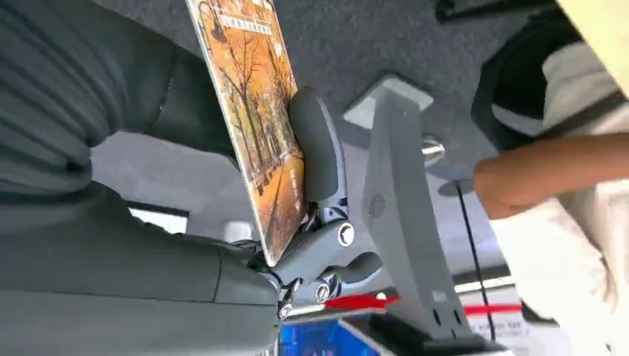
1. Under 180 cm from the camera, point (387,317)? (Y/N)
Y
